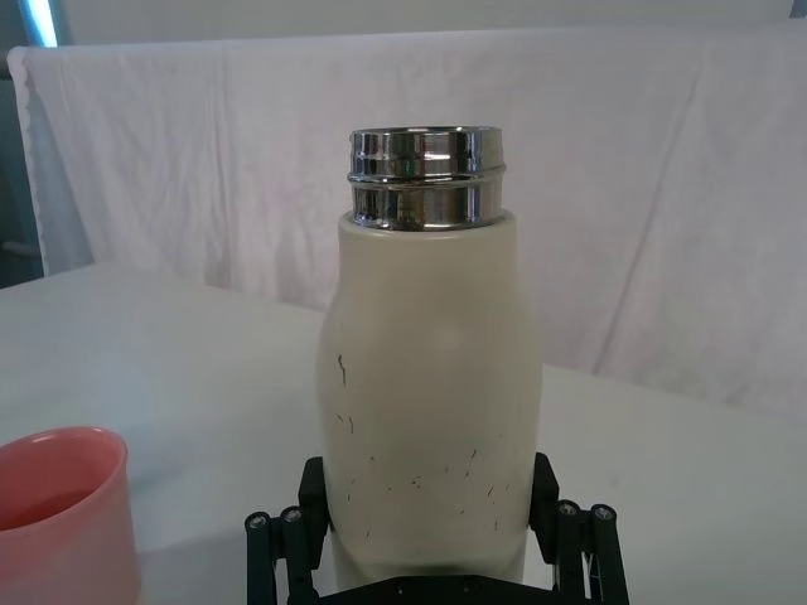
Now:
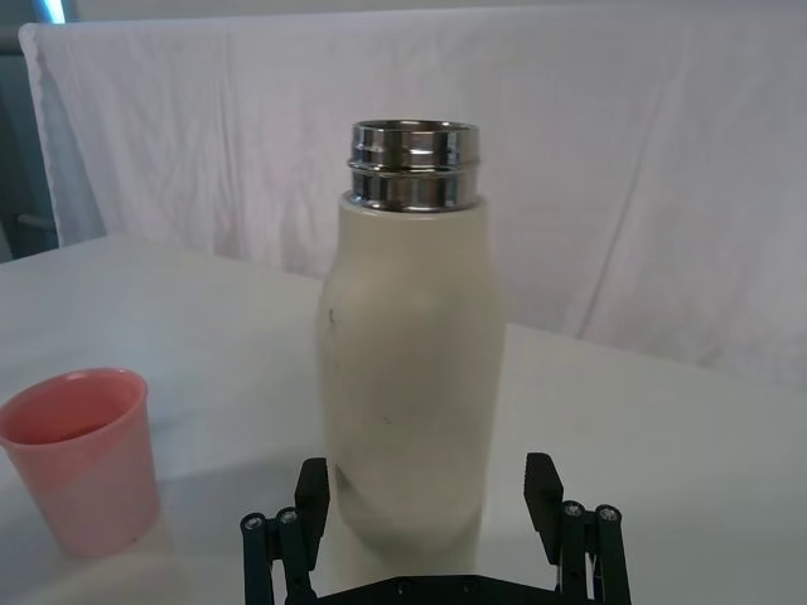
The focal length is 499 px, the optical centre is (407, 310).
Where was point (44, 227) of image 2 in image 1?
[29, 254]
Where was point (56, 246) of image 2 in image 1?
[40, 275]
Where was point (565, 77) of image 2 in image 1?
[579, 101]
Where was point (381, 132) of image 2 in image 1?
moved
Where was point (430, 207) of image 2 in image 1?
moved
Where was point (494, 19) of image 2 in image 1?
[504, 42]
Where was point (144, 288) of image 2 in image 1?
[131, 321]
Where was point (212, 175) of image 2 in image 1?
[205, 202]
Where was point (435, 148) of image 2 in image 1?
moved
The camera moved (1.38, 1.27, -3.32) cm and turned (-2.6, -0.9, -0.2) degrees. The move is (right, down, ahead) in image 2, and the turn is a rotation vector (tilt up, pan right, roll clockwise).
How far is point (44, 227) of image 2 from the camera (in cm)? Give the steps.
Same point in image 1: (29, 254)
Lens distortion: small
With the camera's turn undone = (29, 254) rotated by (2.6, 0.9, 0.2) degrees = (39, 230)
Parallax in x = 39 − 44 = -5 px, too small to triangulate
Estimated depth ≈ 108.0 cm
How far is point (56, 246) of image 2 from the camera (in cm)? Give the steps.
Same point in image 1: (40, 275)
Lens distortion: small
With the camera's turn undone = (40, 275) rotated by (2.6, 0.9, 0.2) degrees = (51, 251)
Parallax in x = 51 − 56 = -5 px, too small to triangulate
Estimated depth ≈ 109.2 cm
